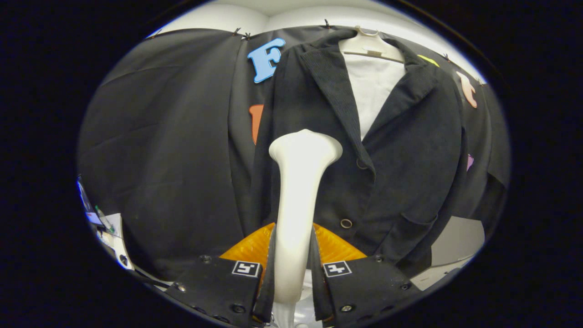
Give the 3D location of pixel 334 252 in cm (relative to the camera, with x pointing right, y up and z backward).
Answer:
(2.7, -7.0, -8.5)

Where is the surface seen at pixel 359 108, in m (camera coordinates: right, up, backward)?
(0.100, 0.104, -0.199)

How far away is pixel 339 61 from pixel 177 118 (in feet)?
2.426

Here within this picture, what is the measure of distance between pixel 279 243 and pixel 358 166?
15.8cm

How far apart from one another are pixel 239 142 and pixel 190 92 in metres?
0.457

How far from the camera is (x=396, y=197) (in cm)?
18.5

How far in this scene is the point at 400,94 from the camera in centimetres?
14.6

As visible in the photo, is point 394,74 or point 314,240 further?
point 394,74

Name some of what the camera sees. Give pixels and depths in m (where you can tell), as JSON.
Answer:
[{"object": "pale hanger", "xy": [371, 45]}, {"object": "black jacket", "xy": [410, 151], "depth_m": 0.169}, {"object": "black booth cloth", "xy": [164, 137]}]

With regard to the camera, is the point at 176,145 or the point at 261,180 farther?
the point at 176,145

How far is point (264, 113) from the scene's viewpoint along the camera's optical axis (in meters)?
0.285

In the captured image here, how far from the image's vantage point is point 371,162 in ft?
0.613

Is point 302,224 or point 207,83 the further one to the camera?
point 207,83

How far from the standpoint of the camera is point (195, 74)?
474mm

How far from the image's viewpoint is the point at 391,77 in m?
0.154

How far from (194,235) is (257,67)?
131.4 cm

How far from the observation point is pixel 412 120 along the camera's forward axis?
0.157 metres

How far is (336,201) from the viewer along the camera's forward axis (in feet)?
0.753
